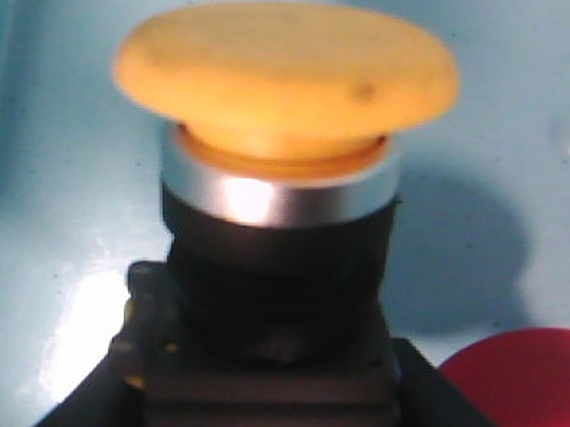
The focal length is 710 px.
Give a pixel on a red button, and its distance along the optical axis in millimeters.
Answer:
[553, 401], 117 millimeters

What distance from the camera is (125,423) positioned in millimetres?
90

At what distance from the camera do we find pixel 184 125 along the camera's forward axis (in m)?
0.081

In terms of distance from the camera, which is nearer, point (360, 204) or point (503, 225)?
point (360, 204)

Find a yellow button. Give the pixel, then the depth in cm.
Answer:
(285, 63), 7.3 cm

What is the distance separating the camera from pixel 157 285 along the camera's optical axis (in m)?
0.100

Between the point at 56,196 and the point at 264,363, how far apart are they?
0.253 feet

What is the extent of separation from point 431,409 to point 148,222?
7.6 centimetres

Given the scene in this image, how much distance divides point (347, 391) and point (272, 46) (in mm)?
42

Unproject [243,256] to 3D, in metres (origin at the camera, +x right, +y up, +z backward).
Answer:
(-0.005, -0.005, -0.081)

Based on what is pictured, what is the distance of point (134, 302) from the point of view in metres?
0.100

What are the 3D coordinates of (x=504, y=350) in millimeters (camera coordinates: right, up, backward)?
(39, -24, -128)

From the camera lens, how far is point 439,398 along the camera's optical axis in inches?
3.66

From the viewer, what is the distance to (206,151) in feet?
0.258

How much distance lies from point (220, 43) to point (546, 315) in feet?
0.325

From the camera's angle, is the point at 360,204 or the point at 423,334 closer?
the point at 360,204

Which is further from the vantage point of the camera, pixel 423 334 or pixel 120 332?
pixel 423 334

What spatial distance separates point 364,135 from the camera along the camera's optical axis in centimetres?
7.4

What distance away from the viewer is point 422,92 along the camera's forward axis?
2.92 inches
